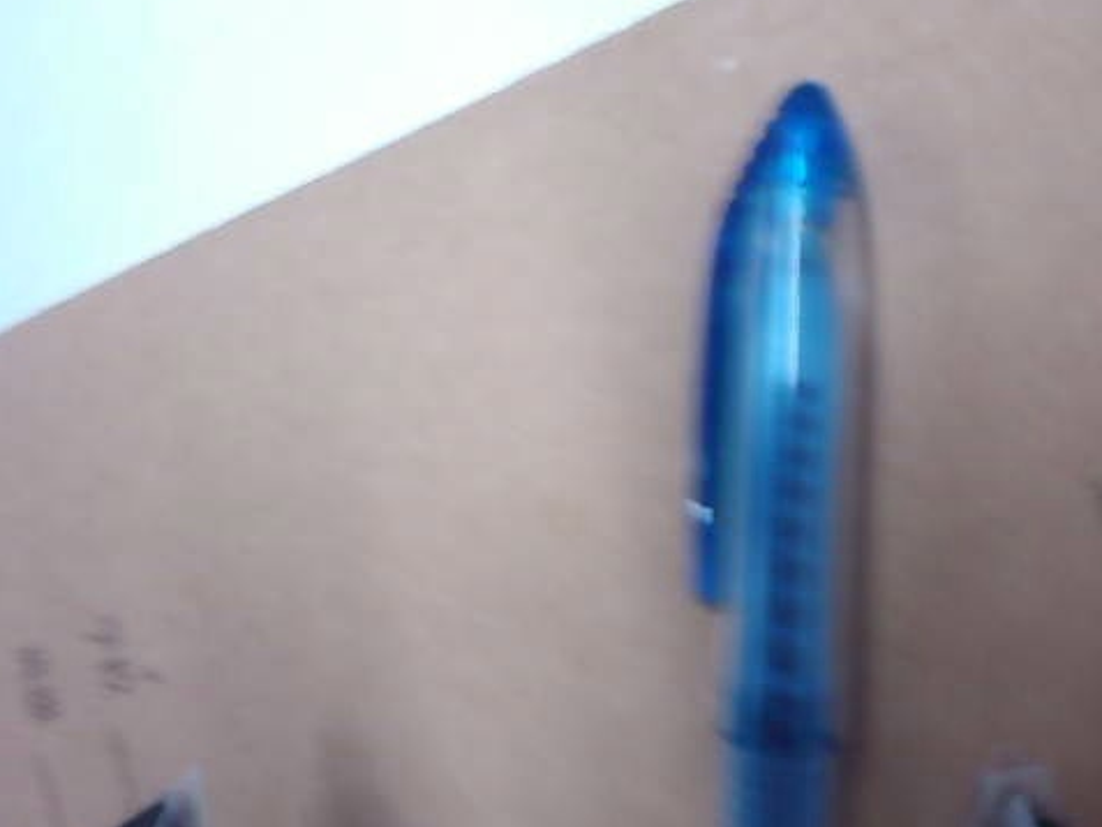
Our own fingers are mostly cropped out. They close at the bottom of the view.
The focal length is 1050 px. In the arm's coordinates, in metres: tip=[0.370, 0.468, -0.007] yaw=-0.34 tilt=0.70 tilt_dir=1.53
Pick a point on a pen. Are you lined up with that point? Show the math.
Pen: at (786, 548)
Going straight down, the gripper lands at: (658, 745)
Offset right in the picture: about 0.016 m
Offset up in the picture: about 0.024 m
Picture right, in the arm's axes = (cos(yaw), sin(yaw)) = (cos(-0.34), sin(-0.34)) = (0.943, -0.333)
Picture up, in the arm's axes = (-sin(yaw), cos(yaw)) = (0.333, 0.943)
Move = offset right * picture right + offset up * picture up = 0.016 * (0.943, -0.333) + 0.024 * (0.333, 0.943) = (0.023, 0.017) m
Goal = tip + move = (0.370, 0.468) + (0.023, 0.017) = (0.393, 0.485) m
Distance to move = sqrt(0.023^2 + 0.017^2) = 0.029 m
Lined up (within 0.02 m)? 0.029 >= 0.02, so no
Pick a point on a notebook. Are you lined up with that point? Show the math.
Notebook: at (384, 548)
Going straight down, the gripper lands at: (658, 745)
Offset right in the picture: about -0.037 m
Offset up in the picture: about 0.022 m
Picture right, in the arm's axes = (cos(yaw), sin(yaw)) = (cos(-0.34), sin(-0.34)) = (0.943, -0.333)
Picture up, in the arm's axes = (-sin(yaw), cos(yaw)) = (0.333, 0.943)
Move = offset right * picture right + offset up * picture up = -0.037 * (0.943, -0.333) + 0.022 * (0.333, 0.943) = (-0.028, 0.033) m
Goal = tip + move = (0.370, 0.468) + (-0.028, 0.033) = (0.342, 0.501) m
Distance to move = sqrt((-0.028)^2 + 0.033^2) = 0.043 m
Lined up (within 0.02 m)? 0.043 >= 0.02, so no
